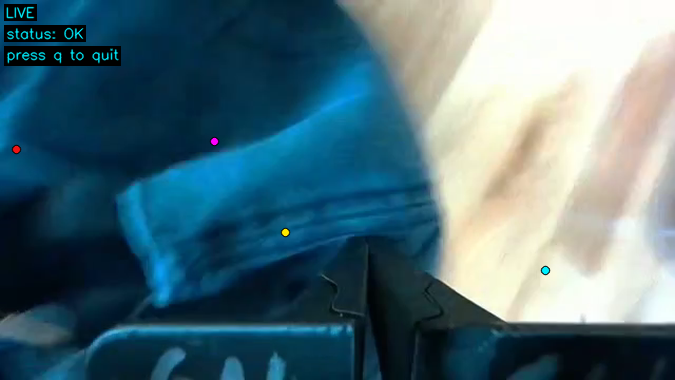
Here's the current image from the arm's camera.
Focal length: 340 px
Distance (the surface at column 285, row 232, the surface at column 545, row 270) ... 5.0in
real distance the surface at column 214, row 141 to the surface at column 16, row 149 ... 2.0in
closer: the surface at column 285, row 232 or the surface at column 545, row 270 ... the surface at column 285, row 232
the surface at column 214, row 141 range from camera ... 4.3in
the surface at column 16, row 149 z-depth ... 3.6in
